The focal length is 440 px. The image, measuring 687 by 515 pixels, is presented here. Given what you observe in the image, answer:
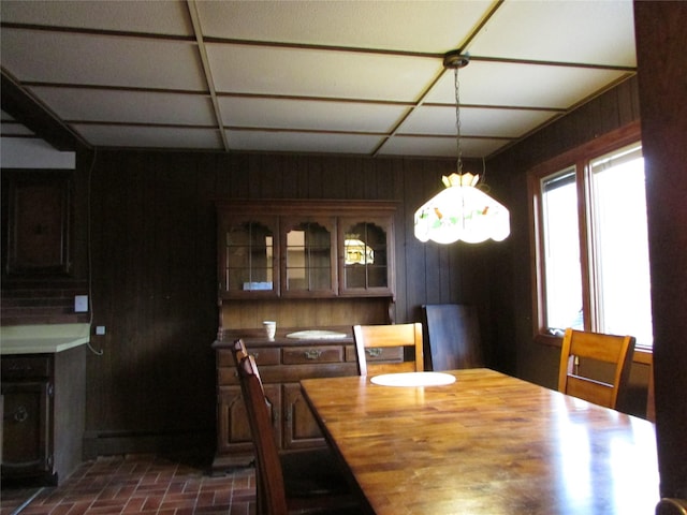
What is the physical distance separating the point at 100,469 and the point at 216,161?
2462 millimetres

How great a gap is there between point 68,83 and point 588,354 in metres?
2.98

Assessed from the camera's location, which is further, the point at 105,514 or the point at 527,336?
the point at 527,336

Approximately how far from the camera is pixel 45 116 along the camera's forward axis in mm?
2826

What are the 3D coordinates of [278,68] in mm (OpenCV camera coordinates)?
(-334, -975, 2271)

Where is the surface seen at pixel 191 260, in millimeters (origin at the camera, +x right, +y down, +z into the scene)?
(-1232, 22, 3580)

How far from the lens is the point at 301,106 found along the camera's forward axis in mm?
2787

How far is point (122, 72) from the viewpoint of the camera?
2.30 meters

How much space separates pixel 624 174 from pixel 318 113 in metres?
1.89

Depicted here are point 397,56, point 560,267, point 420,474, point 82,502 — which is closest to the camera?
point 420,474

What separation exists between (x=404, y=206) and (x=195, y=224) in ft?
5.83

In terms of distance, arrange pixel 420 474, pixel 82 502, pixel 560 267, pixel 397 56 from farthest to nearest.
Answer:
pixel 560 267 > pixel 82 502 > pixel 397 56 > pixel 420 474

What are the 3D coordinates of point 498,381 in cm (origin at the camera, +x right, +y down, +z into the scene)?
(74, 59, 210)

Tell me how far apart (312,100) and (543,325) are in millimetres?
2297

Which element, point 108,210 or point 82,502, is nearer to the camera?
point 82,502

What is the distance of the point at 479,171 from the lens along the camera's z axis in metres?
4.04

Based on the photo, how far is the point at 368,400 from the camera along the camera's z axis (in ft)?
5.77

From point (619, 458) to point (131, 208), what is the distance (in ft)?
11.6

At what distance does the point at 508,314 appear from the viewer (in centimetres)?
370

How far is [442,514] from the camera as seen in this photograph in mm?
868

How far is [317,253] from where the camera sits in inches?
140

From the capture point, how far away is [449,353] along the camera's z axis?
368 cm

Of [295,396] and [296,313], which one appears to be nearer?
[295,396]
